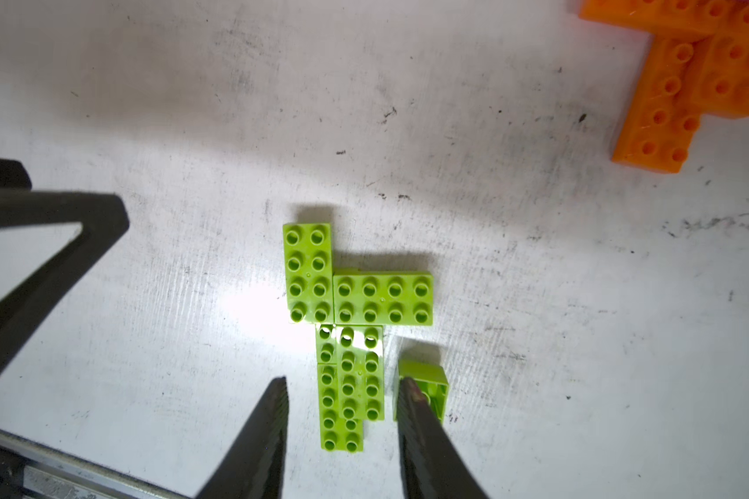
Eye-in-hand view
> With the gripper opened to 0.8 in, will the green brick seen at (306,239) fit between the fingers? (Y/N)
N
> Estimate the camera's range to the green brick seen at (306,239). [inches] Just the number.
7.6
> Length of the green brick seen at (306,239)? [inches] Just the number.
2.4
